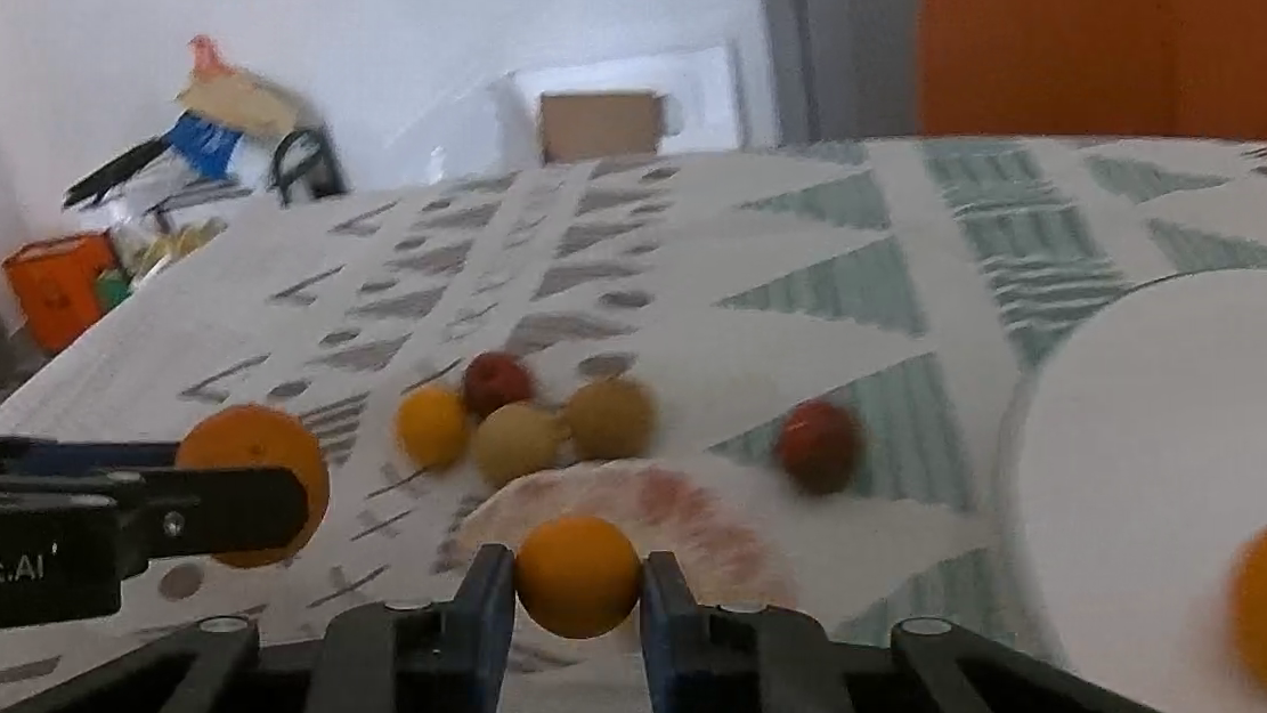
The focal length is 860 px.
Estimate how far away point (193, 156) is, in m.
1.706
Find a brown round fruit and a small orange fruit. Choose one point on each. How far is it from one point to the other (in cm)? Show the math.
Brown round fruit: at (821, 436), depth ≈ 21.7 cm
Small orange fruit: at (574, 565), depth ≈ 12.5 cm
Offset across the image ≈ 6.4 cm
Depth offset = 21.7 - 12.5 = 9.2 cm
Distance = sqrt(offset across the image^2 + depth offset^2) = sqrt(6.4^2 + 9.2^2) = 11.2 cm
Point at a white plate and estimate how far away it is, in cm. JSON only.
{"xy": [1215, 405], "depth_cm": 18.7}
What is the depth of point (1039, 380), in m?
0.184
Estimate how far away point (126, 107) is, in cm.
193.4
